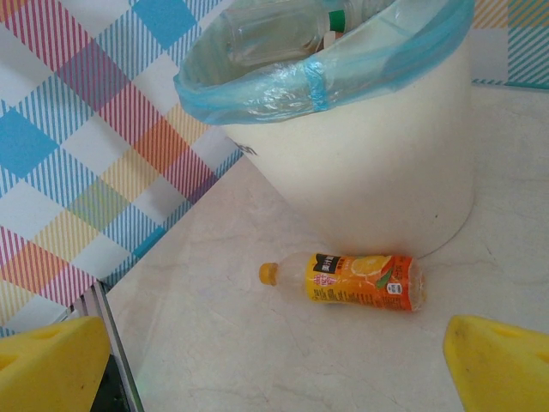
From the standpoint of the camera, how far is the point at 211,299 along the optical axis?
1.766ft

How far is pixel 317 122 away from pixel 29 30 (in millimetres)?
538

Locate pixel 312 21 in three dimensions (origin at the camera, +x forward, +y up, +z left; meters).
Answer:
(0.410, 0.227, -0.052)

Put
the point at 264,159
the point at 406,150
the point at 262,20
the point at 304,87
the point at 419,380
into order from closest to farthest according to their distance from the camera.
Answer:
1. the point at 304,87
2. the point at 406,150
3. the point at 264,159
4. the point at 419,380
5. the point at 262,20

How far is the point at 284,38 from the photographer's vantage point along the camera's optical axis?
41.7cm

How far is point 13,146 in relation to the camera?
0.564 metres

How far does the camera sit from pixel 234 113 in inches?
9.78

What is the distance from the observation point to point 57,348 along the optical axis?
73mm

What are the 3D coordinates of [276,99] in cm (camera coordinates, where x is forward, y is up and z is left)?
(22.8, 7.3, -0.4)

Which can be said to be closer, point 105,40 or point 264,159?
point 264,159

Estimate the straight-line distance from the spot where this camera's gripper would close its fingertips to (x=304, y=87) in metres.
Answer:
0.170

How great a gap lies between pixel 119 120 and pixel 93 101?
0.180ft

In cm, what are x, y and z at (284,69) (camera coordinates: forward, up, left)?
(21.5, 8.8, -0.9)

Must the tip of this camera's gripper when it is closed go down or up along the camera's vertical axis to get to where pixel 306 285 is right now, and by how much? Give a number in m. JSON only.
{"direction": "down", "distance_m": 0.058}

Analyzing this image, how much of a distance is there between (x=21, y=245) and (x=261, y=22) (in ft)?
1.931

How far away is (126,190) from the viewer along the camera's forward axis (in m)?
0.702

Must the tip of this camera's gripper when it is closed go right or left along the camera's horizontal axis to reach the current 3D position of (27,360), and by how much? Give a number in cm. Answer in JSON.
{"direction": "left", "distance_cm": 5.0}

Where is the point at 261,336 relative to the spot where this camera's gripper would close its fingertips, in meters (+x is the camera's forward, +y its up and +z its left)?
(0.361, -0.139, 0.014)

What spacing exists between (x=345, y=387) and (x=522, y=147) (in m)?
0.373

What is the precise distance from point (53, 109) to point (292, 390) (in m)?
0.584

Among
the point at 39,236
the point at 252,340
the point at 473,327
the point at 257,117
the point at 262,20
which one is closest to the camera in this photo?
the point at 473,327

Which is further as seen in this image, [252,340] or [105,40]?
[105,40]

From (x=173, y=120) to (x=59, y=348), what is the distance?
2.232ft

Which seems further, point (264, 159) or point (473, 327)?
point (264, 159)

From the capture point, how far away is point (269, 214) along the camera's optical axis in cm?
59.2

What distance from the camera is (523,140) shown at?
0.438 meters

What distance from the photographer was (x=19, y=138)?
0.565 meters
